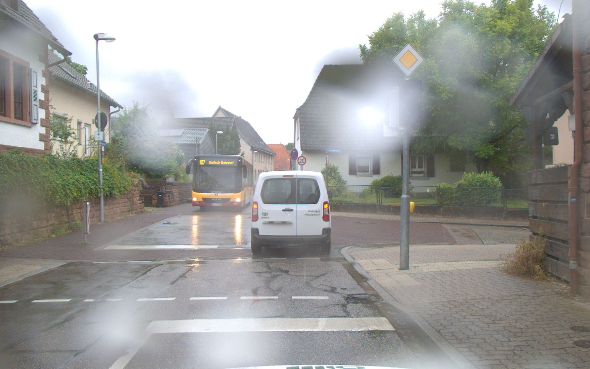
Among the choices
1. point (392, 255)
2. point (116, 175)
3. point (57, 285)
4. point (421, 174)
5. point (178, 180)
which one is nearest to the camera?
point (392, 255)

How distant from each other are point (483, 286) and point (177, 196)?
90.0 feet

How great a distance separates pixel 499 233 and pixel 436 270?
353 inches

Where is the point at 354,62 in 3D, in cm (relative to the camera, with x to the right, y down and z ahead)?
(96, -198, 872)

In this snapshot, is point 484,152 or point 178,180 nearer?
point 484,152

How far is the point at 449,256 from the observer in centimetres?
985

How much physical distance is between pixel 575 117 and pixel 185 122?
203 ft

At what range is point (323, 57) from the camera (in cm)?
878

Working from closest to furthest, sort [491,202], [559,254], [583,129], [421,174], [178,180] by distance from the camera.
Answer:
[583,129]
[559,254]
[491,202]
[421,174]
[178,180]

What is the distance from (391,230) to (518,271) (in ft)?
28.1

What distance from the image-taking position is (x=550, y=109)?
296 inches

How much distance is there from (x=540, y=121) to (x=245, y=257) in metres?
6.18

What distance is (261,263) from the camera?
9.73 m

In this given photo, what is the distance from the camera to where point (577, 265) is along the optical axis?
5873 millimetres

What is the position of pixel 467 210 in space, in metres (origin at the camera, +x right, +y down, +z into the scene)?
(7.32, 1.20, 21.70)

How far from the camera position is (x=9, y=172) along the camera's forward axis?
39.1 ft

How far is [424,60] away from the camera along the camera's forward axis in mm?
8646

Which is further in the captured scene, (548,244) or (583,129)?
(548,244)

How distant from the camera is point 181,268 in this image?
9169 mm

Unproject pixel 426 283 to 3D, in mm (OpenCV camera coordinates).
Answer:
(1924, 1473, 7562)

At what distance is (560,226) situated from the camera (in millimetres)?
6896

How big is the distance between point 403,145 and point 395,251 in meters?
22.6

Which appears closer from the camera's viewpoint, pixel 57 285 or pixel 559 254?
pixel 559 254
